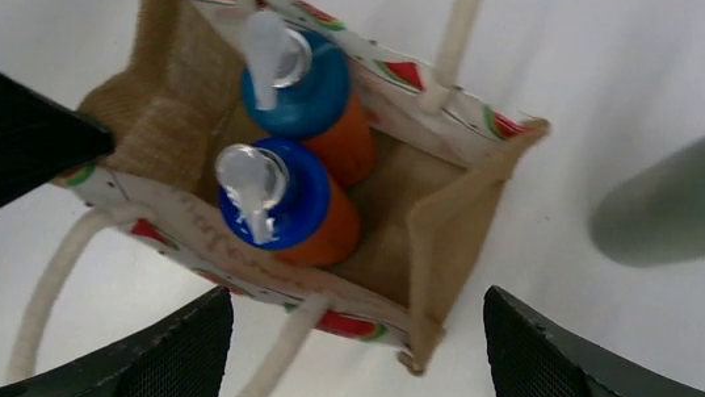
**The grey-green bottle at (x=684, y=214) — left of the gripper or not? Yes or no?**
No.

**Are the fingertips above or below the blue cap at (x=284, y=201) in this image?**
Below.

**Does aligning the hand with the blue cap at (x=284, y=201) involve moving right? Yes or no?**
No.

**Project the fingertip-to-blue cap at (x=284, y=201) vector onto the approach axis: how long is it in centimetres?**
Around 7.6 centimetres.

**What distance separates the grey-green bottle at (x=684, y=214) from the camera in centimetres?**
Around 24.4 centimetres.

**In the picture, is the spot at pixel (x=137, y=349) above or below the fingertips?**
Below.

